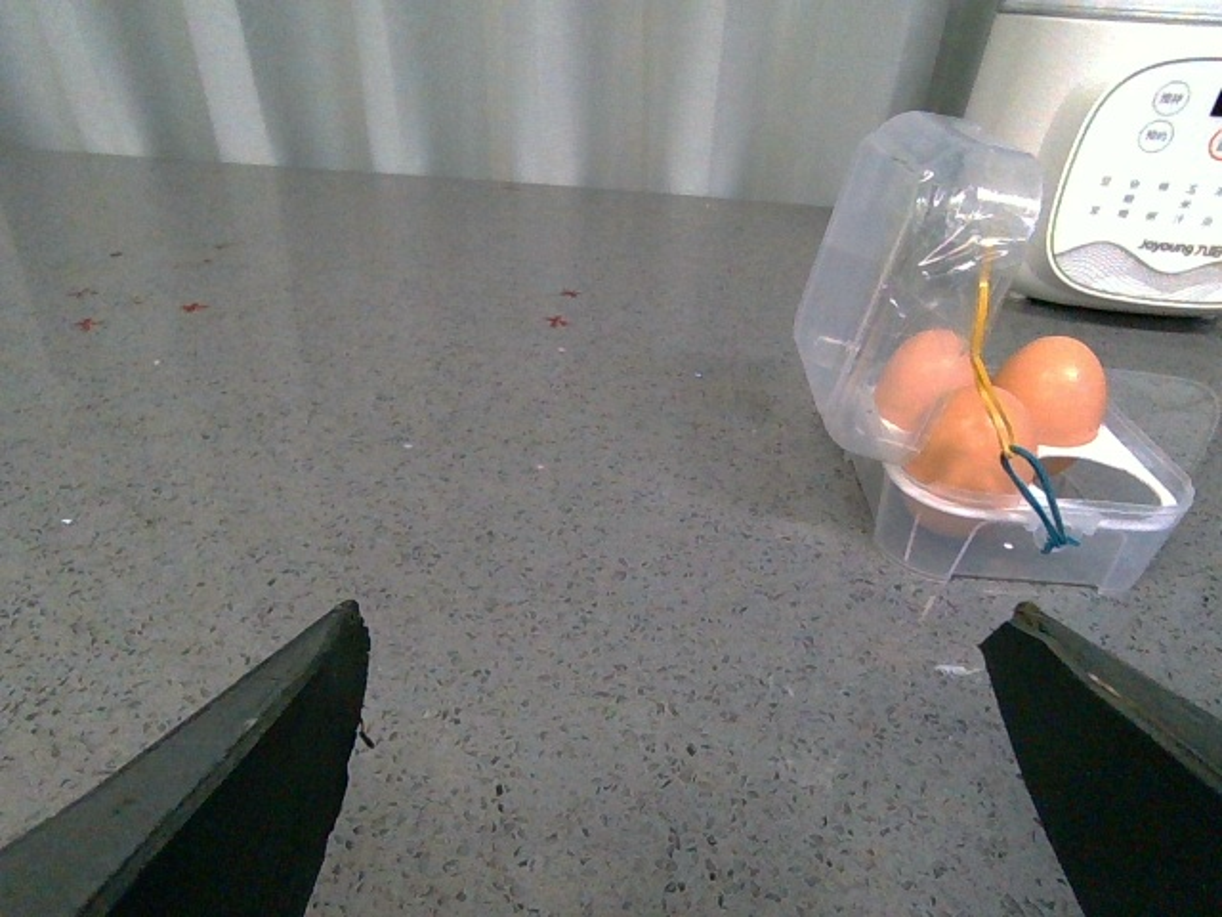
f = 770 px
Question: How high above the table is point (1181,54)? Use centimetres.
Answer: About 15.5 centimetres

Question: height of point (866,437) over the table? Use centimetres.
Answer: About 4.1 centimetres

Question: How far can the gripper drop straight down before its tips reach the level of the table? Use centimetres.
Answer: About 9.8 centimetres

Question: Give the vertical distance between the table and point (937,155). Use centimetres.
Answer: About 13.4 centimetres

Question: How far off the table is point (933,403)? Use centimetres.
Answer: About 5.5 centimetres

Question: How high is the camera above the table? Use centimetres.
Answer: About 17.0 centimetres

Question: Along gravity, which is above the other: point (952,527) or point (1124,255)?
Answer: Point (1124,255)

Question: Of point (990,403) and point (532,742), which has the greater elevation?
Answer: Point (990,403)

